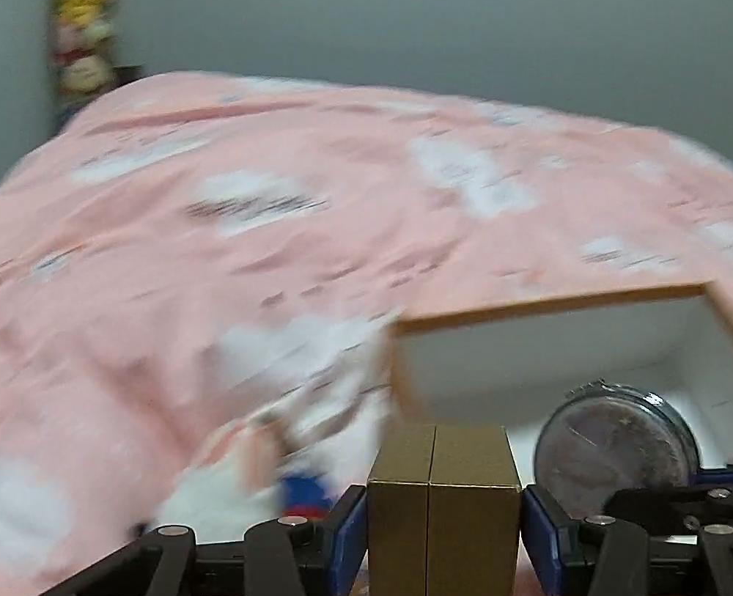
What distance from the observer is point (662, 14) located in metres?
1.822

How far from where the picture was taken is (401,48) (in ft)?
6.637

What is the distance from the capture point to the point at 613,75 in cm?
200.7

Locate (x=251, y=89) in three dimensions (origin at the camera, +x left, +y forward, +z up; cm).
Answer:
(27.3, 117.2, 47.6)

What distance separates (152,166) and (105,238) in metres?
0.167

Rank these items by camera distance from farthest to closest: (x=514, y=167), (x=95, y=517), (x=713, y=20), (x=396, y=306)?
1. (x=713, y=20)
2. (x=514, y=167)
3. (x=396, y=306)
4. (x=95, y=517)

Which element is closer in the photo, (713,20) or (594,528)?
(594,528)

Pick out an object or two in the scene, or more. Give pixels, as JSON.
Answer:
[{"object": "pink quilt", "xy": [227, 259]}]

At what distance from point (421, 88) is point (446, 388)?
6.263 feet

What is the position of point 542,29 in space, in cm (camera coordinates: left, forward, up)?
(-65.9, 193.9, 110.5)

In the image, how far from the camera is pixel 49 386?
35.5cm

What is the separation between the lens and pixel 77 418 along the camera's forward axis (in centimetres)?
33.6

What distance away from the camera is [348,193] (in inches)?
30.11

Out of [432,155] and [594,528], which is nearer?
[594,528]

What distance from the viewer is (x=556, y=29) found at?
1931mm

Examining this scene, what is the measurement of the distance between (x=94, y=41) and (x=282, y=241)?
6.056ft

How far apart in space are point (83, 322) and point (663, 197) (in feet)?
3.541

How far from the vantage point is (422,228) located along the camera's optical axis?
708 mm
